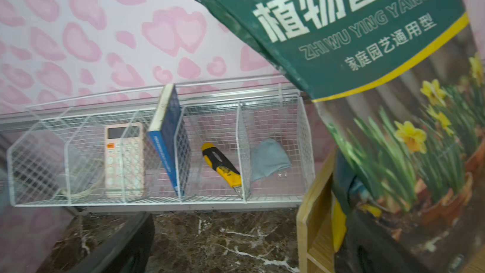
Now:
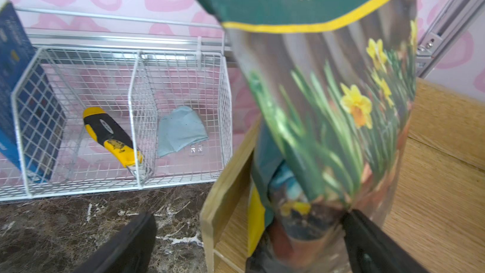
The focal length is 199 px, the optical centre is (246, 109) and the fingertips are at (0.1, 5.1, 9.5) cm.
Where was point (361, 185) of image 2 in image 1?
[416, 195]
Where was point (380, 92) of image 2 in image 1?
[436, 123]
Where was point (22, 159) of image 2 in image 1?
[178, 178]
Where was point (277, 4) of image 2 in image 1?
[340, 78]
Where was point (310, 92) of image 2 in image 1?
[368, 130]
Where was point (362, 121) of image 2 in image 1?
[416, 148]
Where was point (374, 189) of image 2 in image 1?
[439, 203]
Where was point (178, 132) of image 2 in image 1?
[266, 160]
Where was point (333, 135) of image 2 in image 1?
[388, 158]
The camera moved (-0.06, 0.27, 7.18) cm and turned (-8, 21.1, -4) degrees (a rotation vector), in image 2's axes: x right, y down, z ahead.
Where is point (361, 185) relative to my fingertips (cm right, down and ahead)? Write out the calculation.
In image 1: (416, 195)
Lens distortion: small
With the camera's turn undone = (416, 195) rotated by (8, -21.1, 4) degrees = (308, 158)
Parallax in x = 308 - 361 = -53 px
Pixels from centre = 308 - 246 = 62 px
Depth = (focal length · move right - pixels from centre · move ahead) / parallax = (199 · (-0.06) - 62 · 7.18) / (-53) = (-11.94 - 445.16) / (-53) = -457.1 / (-53) = 8.6 cm
Right of the camera ≈ 5.0 cm
Down from the camera ≈ 3.1 cm
Offset = (right, down, depth) - fingertips = (5.0, 3.1, 8.6) - (0.1, 5.1, 9.5) = (4.9, -2.0, -0.9) cm
Between the fingers? no
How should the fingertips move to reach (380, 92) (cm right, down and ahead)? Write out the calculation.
In image 1: (436, 123)
Lens distortion: small
With the camera's turn undone = (436, 123) rotated by (8, -21.1, 4) degrees = (328, 103)
Parallax in x = 328 - 380 = -52 px
Pixels from centre = 328 - 246 = 82 px
Depth = (focal length · move right - pixels from centre · move ahead) / parallax = (199 · (-0.06) - 82 · 7.18) / (-52) = (-11.94 - 588.76) / (-52) = -600.7 / (-52) = 11.6 cm
Right of the camera = (x - centre x) · depth / focal length = (380 - 246) · 11.6 / 199 = 7.8 cm
Down from the camera = (y - centre y) · depth / focal length = (92 - 109) · 11.6 / 199 = -1.0 cm
Offset = (right, down, depth) - fingertips = (7.8, -1.0, 11.6) - (0.1, 5.1, 9.5) = (7.7, -6.1, 2.1) cm
Between the fingers? no
